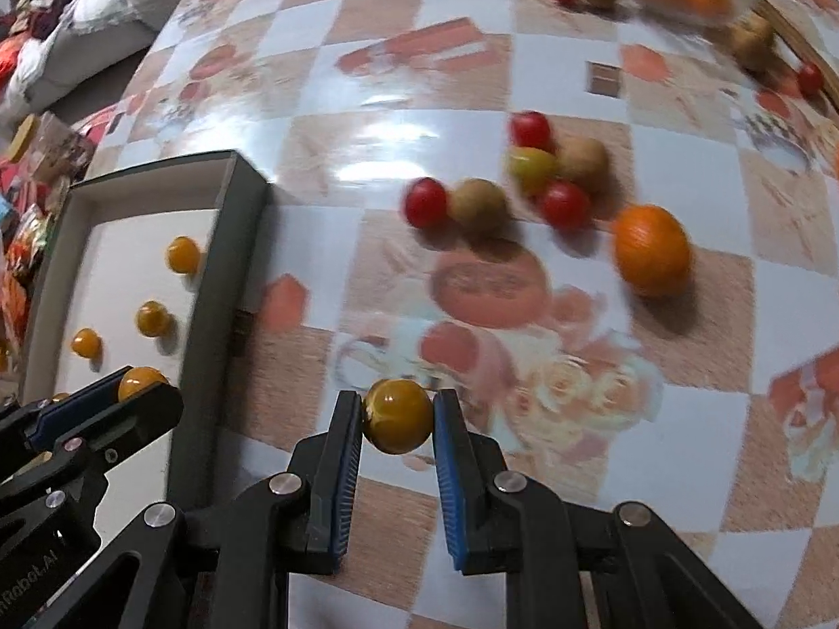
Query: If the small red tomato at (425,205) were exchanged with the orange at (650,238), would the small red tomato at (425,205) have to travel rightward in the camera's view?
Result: yes
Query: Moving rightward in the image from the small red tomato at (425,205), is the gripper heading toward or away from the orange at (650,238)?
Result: toward
